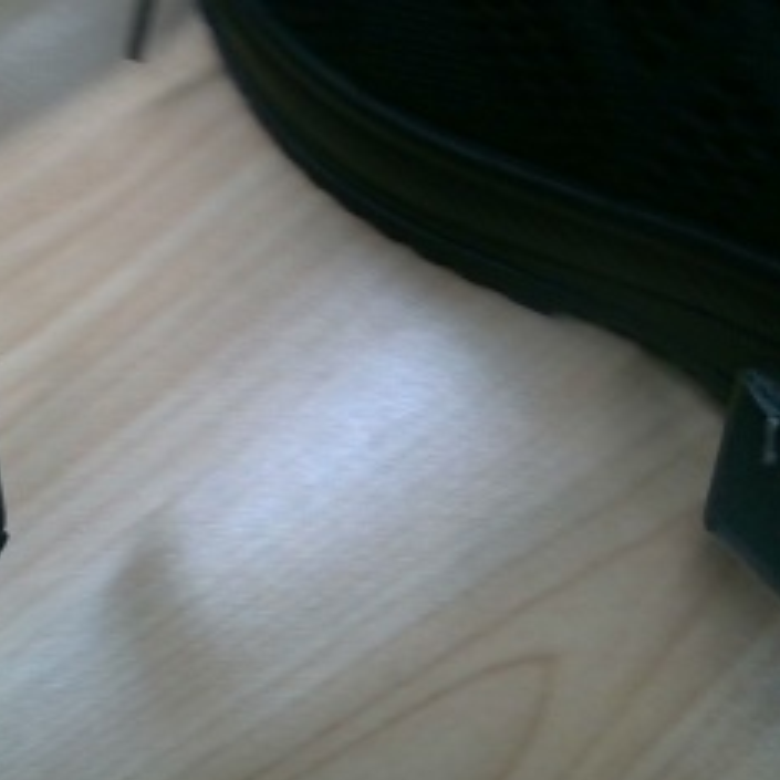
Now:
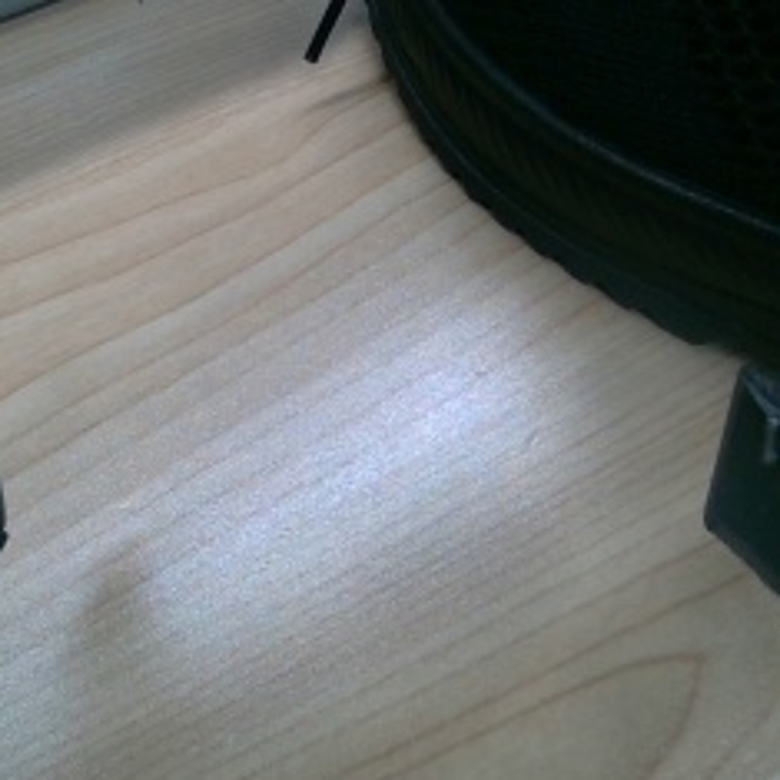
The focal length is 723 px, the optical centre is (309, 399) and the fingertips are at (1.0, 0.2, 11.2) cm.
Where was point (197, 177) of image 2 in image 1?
[36, 201]
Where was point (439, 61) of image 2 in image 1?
[256, 47]
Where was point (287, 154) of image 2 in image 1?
[126, 163]
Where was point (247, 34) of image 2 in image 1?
[84, 37]
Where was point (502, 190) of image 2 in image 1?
[338, 177]
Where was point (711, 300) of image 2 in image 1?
[550, 270]
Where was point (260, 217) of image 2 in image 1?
[100, 235]
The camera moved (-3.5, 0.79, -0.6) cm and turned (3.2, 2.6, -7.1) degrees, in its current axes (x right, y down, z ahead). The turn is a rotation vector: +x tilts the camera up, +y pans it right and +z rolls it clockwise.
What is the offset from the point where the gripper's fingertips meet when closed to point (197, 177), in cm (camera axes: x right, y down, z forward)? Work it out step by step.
Same point in image 1: (36, 201)
Lens distortion: small
With the camera's turn undone = (36, 201) rotated by (-3.2, -2.6, 7.1) degrees = (27, 207)
Shift in x = 27 − 197 = -170 px
Pixels from centre = 27 − 309 = -282 px
Depth = (focal length × move right − pixels from centre × move ahead) ÷ shift = (723 × (-3.5) − (-282) × (-0.6)) ÷ (-170) = (-2530.5 − 169.2) ÷ (-170) = -2699.7 ÷ (-170) = 15.9 cm
Right of the camera = (x − centre x) × depth ÷ focal length = (197 − 309) × 15.9 ÷ 723 = -2.5 cm
Down from the camera = (y − centre y) × depth ÷ focal length = (177 − 399) × 15.9 ÷ 723 = -4.9 cm
Offset = (right, down, depth) − fingertips = (-2.5, -4.9, 15.9) − (1.0, 0.2, 11.2) = (-3.5, -5.1, 4.7) cm
Between the fingers? no
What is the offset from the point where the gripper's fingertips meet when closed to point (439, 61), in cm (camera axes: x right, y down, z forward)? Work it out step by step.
Same point in image 1: (256, 47)
Lens distortion: small
With the camera's turn undone = (256, 47) rotated by (-3.2, -2.6, 7.1) degrees = (265, 89)
Shift in x = 265 − 439 = -174 px
Pixels from centre = 265 − 309 = -44 px
Depth = (focal length × move right − pixels from centre × move ahead) ÷ shift = (723 × (-3.5) − (-44) × (-0.6)) ÷ (-174) = (-2530.5 − 26.4) ÷ (-174) = -2556.9 ÷ (-174) = 14.7 cm
Right of the camera = (x − centre x) × depth ÷ focal length = (439 − 309) × 14.7 ÷ 723 = 2.6 cm
Down from the camera = (y − centre y) × depth ÷ focal length = (61 − 399) × 14.7 ÷ 723 = -6.9 cm
Offset = (right, down, depth) − fingertips = (2.6, -6.9, 14.7) − (1.0, 0.2, 11.2) = (1.6, -7.1, 3.5) cm
Between the fingers? no
